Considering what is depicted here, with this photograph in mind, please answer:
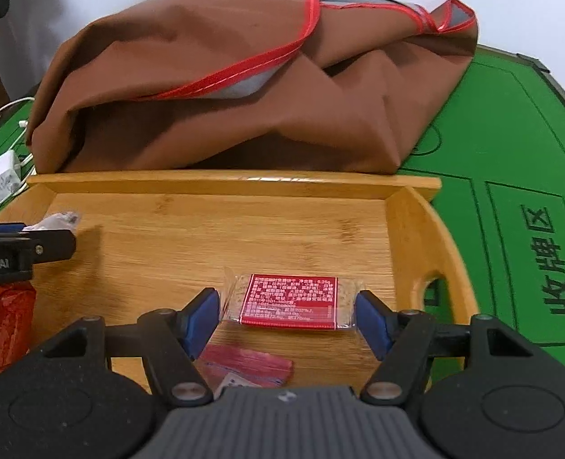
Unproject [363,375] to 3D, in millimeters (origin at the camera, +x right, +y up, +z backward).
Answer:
(43, -78, -164)

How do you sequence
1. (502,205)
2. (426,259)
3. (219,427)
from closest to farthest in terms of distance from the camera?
(219,427) < (426,259) < (502,205)

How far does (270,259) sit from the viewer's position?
0.21 meters

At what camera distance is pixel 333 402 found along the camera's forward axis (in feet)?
0.18

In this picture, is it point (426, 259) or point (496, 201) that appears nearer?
point (426, 259)

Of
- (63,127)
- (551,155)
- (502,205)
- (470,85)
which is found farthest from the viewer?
(470,85)

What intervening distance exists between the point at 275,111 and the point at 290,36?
0.07 m

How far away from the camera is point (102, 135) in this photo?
0.24 m

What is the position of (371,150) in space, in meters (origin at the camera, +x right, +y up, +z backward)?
(0.060, 0.053, -0.216)

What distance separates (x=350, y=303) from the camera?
0.14 meters

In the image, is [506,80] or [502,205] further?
[506,80]

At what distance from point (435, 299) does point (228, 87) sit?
191mm

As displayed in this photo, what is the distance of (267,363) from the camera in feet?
0.52

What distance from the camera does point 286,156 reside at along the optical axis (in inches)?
9.07

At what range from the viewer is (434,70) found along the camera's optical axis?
342 millimetres

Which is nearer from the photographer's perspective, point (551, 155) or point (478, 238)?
point (478, 238)

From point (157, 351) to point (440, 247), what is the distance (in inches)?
6.33

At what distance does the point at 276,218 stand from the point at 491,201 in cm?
18.5

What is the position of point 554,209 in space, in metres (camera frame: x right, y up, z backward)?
(0.256, 0.016, -0.238)

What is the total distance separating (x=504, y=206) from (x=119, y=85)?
0.32 m

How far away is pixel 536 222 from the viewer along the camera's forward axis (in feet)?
0.76

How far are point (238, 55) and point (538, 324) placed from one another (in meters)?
0.28

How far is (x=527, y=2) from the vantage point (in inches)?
15.28
